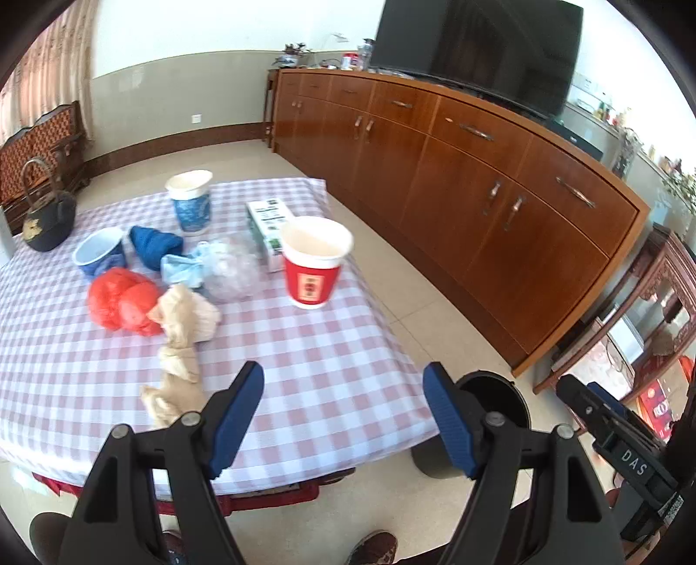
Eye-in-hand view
depth from camera for the checked counter near (304, 356)
A rough figure will do. Don't use digits.
two hundred forty-six millimetres

In this picture, how far from the camera is pixel (423, 292)? A rough figure will do. Don't use digits.
one thousand thirty-five millimetres

camera to pixel (272, 195) distance pls
A rough figure will do. Don't use digits.
four hundred fifty-nine millimetres

Can you tell how far pixel (179, 280) is from the camera? A rough figure will do. Don't use digits.
two hundred fifty-two millimetres

Depth reading at pixel (566, 317)? A rough figure will do. Don't use digits.
five hundred ninety-seven millimetres

Between pixel (489, 182) and pixel (326, 133), which is at greater depth?
pixel (326, 133)

